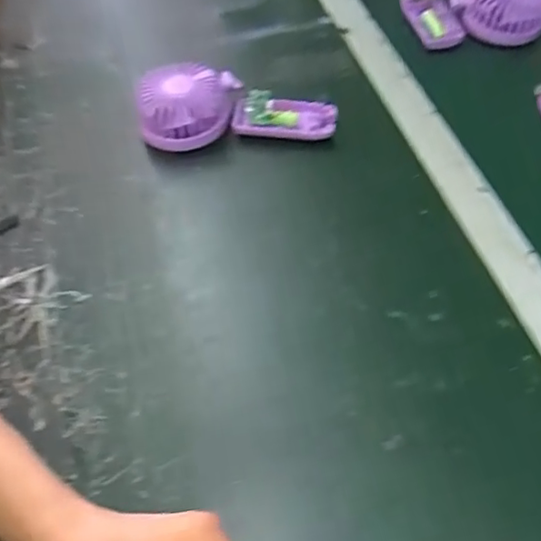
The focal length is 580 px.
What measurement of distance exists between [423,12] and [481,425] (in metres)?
0.511

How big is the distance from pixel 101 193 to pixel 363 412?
304 millimetres

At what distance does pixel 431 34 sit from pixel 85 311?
0.489 meters

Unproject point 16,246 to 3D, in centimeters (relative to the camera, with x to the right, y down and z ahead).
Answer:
(-21.6, -2.0, 48.6)

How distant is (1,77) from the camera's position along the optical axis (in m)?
0.627

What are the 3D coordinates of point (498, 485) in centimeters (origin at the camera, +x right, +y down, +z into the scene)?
(14.0, 13.2, 35.4)

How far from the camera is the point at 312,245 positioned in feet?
1.531

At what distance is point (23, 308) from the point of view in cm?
44.9

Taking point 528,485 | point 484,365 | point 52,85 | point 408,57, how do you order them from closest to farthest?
point 528,485 < point 484,365 < point 52,85 < point 408,57

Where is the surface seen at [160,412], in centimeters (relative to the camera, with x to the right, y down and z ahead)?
(-7.6, 9.7, 39.4)

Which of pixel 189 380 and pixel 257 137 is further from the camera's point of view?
pixel 257 137

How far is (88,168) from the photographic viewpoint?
536mm

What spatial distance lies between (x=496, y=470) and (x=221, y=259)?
0.247 m

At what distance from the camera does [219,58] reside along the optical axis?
2.147 ft

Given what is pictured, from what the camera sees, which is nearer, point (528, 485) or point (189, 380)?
point (528, 485)

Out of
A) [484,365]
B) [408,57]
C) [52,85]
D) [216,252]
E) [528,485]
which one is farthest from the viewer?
[408,57]

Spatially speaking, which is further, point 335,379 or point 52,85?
point 52,85

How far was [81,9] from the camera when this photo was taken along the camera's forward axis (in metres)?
0.991

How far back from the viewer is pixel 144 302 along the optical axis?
44.7cm

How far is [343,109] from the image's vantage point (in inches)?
22.02

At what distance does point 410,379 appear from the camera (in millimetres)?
395

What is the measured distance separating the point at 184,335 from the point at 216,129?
219mm

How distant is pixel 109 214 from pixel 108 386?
0.560ft
